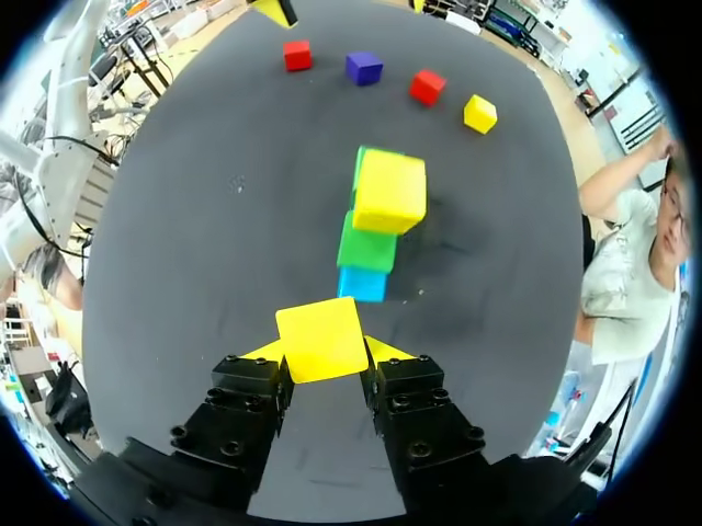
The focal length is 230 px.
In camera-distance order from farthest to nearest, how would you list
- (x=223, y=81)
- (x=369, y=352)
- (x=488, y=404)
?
1. (x=223, y=81)
2. (x=488, y=404)
3. (x=369, y=352)

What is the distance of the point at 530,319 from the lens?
175 mm

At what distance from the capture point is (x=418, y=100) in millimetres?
209

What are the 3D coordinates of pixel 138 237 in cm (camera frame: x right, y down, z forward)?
(-21.5, -2.0, 18.3)

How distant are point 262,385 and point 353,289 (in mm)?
97

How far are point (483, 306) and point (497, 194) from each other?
0.116 m

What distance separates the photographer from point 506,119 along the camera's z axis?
21.0 centimetres

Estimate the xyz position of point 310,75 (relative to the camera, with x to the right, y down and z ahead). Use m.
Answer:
(-0.031, -0.214, 0.212)

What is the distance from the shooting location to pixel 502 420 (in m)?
0.158

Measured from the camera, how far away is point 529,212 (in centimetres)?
19.1

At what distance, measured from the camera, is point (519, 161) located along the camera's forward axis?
0.200 m

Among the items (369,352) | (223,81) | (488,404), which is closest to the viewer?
(369,352)

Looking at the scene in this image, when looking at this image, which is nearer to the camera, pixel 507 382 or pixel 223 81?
pixel 507 382

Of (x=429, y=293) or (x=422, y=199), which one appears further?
(x=429, y=293)

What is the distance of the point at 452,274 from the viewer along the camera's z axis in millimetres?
181

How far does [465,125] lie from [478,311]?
0.203 meters

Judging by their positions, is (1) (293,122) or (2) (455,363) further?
(1) (293,122)

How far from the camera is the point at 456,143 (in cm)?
20.1

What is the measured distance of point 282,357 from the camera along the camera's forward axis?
0.080 metres

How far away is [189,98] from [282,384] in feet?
1.129

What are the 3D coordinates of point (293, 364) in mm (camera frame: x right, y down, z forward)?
(-16, 41, 79)

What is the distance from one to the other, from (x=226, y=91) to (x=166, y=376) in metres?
0.332

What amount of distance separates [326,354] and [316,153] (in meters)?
0.173
